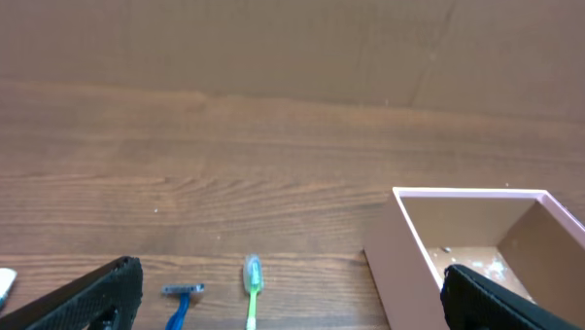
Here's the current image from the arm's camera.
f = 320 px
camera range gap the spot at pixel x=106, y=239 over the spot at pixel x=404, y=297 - 56 mm
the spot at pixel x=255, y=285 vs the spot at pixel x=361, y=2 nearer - the spot at pixel x=255, y=285
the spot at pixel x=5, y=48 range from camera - 521 mm
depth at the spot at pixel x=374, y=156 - 530 mm
